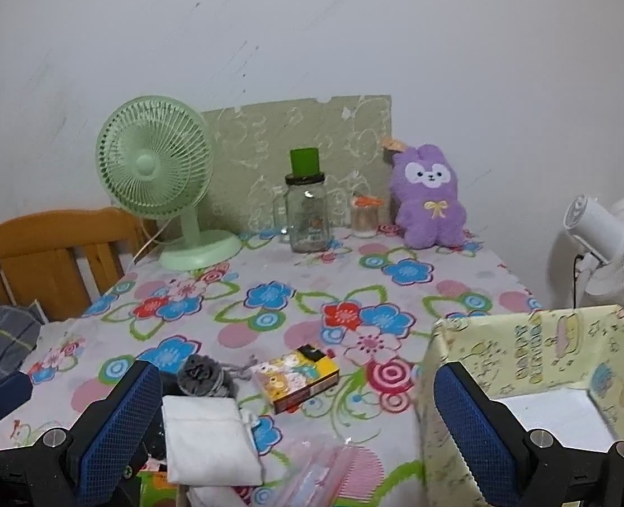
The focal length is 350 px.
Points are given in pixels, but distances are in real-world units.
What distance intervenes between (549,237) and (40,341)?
1.316 meters

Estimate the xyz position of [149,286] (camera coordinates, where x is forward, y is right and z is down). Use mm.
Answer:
(565, -290, 57)

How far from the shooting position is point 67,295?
0.841 meters

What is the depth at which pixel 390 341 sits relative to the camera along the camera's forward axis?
37.9cm

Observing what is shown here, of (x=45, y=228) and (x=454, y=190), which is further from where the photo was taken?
(x=45, y=228)

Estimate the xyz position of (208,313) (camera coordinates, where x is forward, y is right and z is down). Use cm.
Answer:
(46.8, -14.7, 8.4)

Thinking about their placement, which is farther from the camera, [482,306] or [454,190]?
[454,190]

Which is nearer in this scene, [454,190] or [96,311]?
[96,311]

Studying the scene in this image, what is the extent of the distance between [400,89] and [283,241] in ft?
1.330

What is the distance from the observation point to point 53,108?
65.8cm

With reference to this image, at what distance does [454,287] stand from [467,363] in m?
0.247

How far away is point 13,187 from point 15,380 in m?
0.995

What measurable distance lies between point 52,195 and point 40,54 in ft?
1.355

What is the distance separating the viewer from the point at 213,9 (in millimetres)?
584

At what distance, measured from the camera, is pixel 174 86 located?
654mm

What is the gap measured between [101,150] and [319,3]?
1.689ft

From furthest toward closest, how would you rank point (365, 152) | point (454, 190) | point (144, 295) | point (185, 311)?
point (365, 152) > point (454, 190) > point (144, 295) > point (185, 311)

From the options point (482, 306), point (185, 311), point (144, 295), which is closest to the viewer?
point (482, 306)

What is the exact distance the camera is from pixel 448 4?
556 mm

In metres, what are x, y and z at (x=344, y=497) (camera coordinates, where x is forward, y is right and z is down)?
(0.207, 0.026, 0.179)

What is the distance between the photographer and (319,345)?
1.259 ft

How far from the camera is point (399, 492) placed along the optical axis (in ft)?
0.671

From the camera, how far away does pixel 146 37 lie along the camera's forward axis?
0.603m
